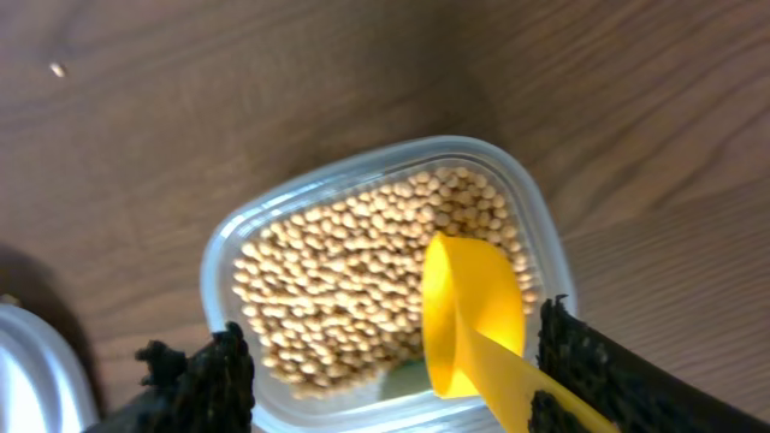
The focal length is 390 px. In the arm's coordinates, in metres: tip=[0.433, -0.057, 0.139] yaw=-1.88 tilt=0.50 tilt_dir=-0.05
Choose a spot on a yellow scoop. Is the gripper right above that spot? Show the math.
Yellow scoop: at (472, 294)
Going straight down, the gripper lands at: (410, 294)
Gap right in the picture ~ 0.027 m
Gap up in the picture ~ 0.008 m
Picture right, in the arm's axes = (cos(yaw), sin(yaw)) = (cos(-1.88), sin(-1.88)) = (-0.304, -0.953)
Picture up, in the arm's axes = (-sin(yaw), cos(yaw)) = (0.953, -0.304)
Move = gap right * picture right + gap up * picture up = 0.027 * (-0.304, -0.953) + 0.008 * (0.953, -0.304) = (-0.001, -0.028) m
Target = tip + move = (0.433, -0.057) + (-0.001, -0.028) = (0.432, -0.085) m
Distance to move = sqrt((-0.001)**2 + (-0.028)**2) = 0.028 m
Lined up (within 0.02 m)? 0.028 >= 0.02, so no
